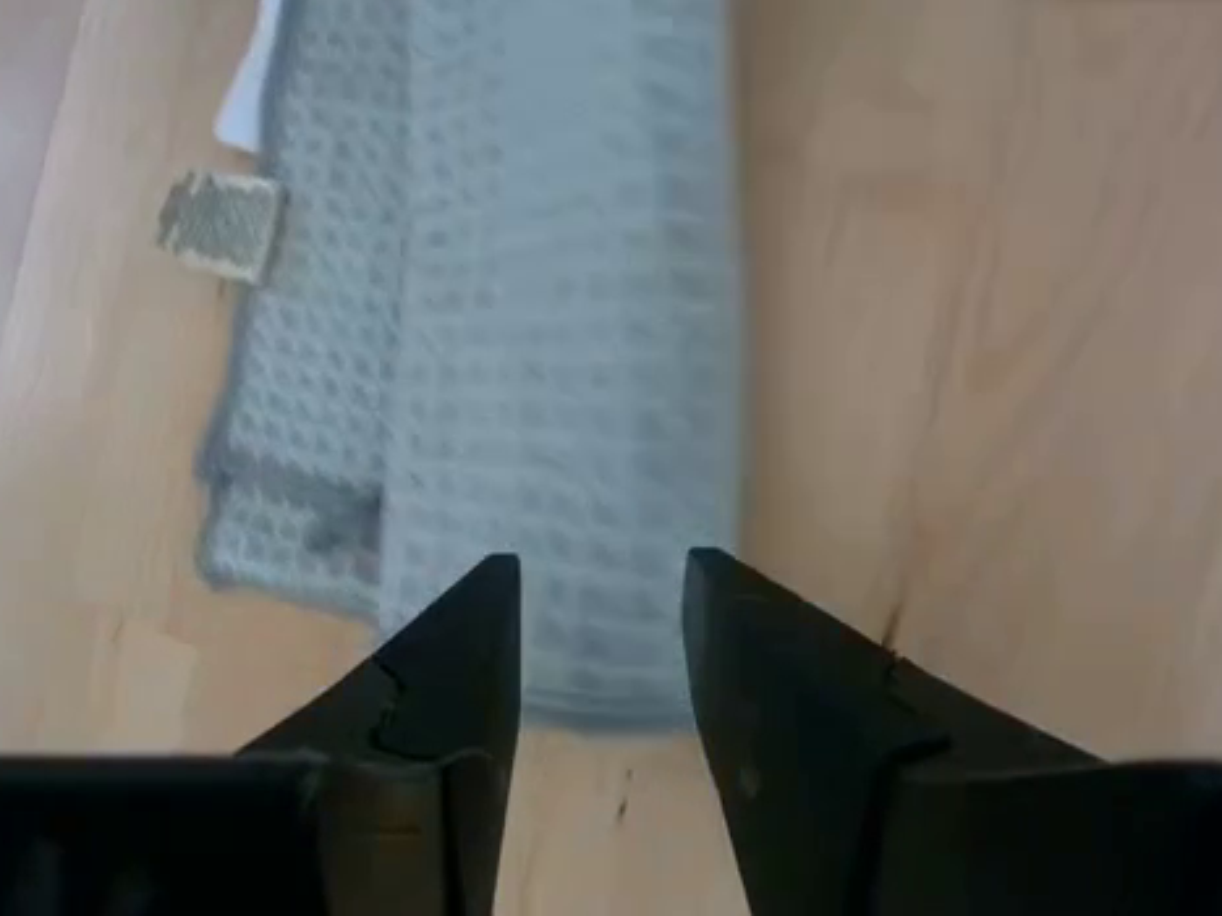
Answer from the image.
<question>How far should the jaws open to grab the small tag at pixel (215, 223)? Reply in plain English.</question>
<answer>Close to 2.5 centimetres.</answer>
